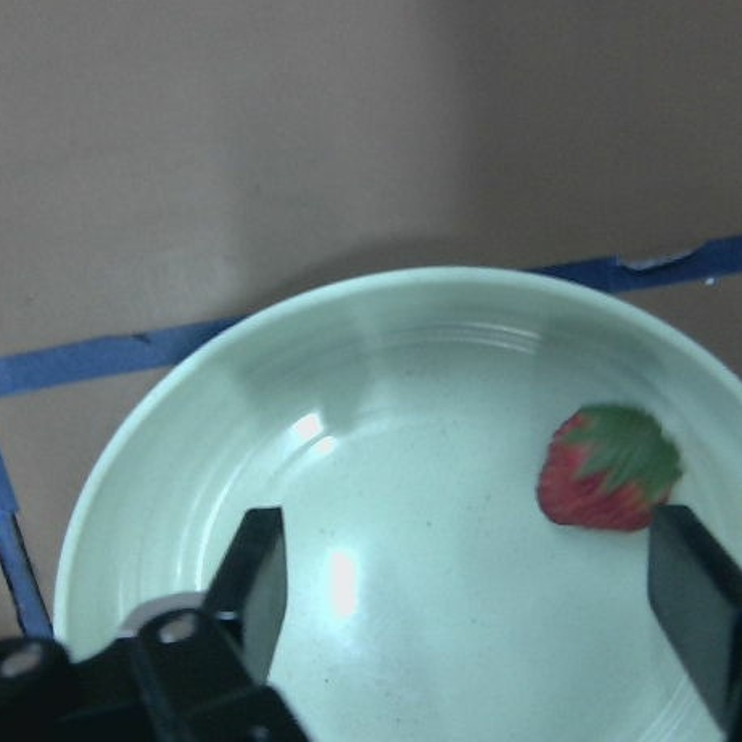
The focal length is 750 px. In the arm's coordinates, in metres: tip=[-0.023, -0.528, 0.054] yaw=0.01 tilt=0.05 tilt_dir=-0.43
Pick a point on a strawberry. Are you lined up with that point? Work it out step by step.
Strawberry: pixel (610, 469)
Spot straight below the gripper: (453, 465)
Error right in the picture ≈ 0.036 m
Error up in the picture ≈ 0.006 m
Picture right, in the arm's axes = (cos(yaw), sin(yaw)) = (cos(0.01), sin(0.01)) = (1.000, 0.010)
Picture up, in the arm's axes = (-sin(yaw), cos(yaw)) = (-0.010, 1.000)
Move = error right × picture right + error up × picture up = 0.036 × (1.000, 0.010) + 0.006 × (-0.010, 1.000) = (0.036, 0.006) m
Target = tip + move = (-0.023, -0.528) + (0.036, 0.006) = (0.013, -0.522) m
Distance to move = √(0.036² + 0.006²) = 0.036 m
Lined up (within 0.02 m)? 0.036 ≥ 0.02, so no
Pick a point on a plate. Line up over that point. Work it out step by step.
Plate: pixel (388, 404)
Spot straight below the gripper: (453, 465)
Error right in the picture ≈ -0.016 m
Error up in the picture ≈ 0.018 m
Picture right, in the arm's axes = (cos(yaw), sin(yaw)) = (cos(0.01), sin(0.01)) = (1.000, 0.010)
Picture up, in the arm's axes = (-sin(yaw), cos(yaw)) = (-0.010, 1.000)
Move = error right × picture right + error up × picture up = -0.016 × (1.000, 0.010) + 0.018 × (-0.010, 1.000) = (-0.016, 0.018) m
Target = tip + move = (-0.023, -0.528) + (-0.016, 0.018) = (-0.039, -0.510) m
Distance to move = √((-0.016)² + 0.018²) = 0.024 m
Already lined up (within 0.02 m)? 0.024 ≥ 0.02, so no
